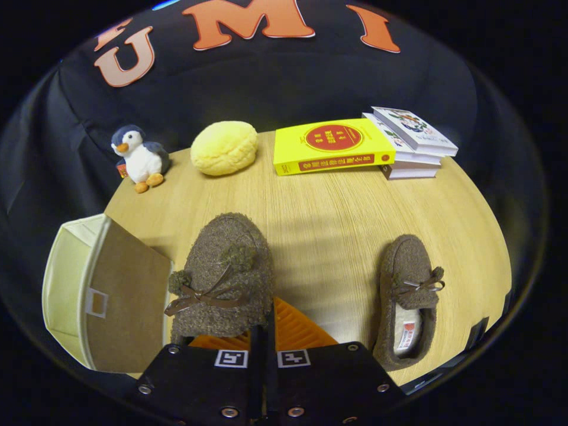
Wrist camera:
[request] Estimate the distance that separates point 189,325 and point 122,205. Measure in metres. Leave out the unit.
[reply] 0.588
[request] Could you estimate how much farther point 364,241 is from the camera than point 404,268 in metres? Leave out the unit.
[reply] 0.098
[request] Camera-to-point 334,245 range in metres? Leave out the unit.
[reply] 0.309
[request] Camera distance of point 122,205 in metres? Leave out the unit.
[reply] 0.453
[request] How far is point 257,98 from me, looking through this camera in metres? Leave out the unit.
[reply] 0.520
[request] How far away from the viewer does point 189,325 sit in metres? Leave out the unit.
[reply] 0.086
